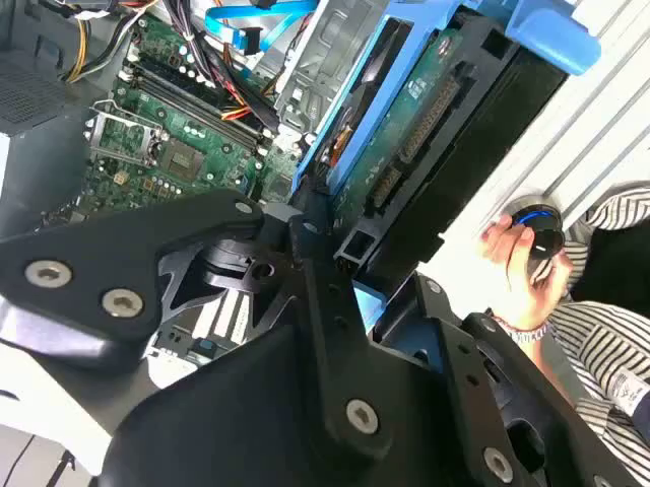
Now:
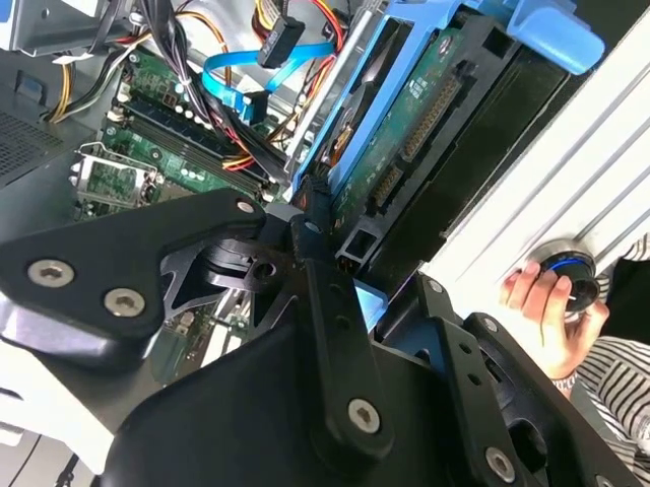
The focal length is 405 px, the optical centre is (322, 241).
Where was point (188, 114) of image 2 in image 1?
[191, 73]
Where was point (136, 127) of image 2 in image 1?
[144, 87]
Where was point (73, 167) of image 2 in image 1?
[87, 123]
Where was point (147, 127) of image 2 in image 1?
[154, 87]
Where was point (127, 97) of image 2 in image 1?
[136, 58]
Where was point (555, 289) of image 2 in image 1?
[521, 238]
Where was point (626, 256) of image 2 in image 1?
[600, 224]
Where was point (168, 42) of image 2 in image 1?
[174, 2]
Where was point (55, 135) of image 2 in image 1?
[71, 93]
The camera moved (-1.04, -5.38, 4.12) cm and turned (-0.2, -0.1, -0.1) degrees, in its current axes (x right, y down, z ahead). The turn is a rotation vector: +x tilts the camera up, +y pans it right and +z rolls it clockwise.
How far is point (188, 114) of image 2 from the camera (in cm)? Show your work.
Same point in image 1: (191, 73)
Lens distortion: small
Without the rotation = (191, 73) rotated by (0.2, 0.1, 0.1) degrees = (192, 71)
Shift in y = 71 - 114 = -43 px
Pixels from centre = 71 - 241 = -170 px
Depth = (focal length * move down - pixels from centre * move ahead) / shift = (405 * (-5.38) - (-170) * 4.12) / (-43) = (-2178.9 - (-700.4)) / (-43) = -1478.5 / (-43) = 34.4 cm
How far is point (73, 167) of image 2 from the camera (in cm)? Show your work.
Same point in image 1: (87, 123)
Lens distortion: small
Without the rotation = (87, 123) rotated by (0.2, 0.1, 0.1) degrees = (88, 121)
Shift in y = 121 - 167 = -46 px
Pixels from centre = 121 - 241 = -120 px
Depth = (focal length * move down - pixels from centre * move ahead) / shift = (405 * (-5.38) - (-120) * 4.12) / (-46) = (-2178.9 - (-494.4)) / (-46) = -1684.5 / (-46) = 36.6 cm
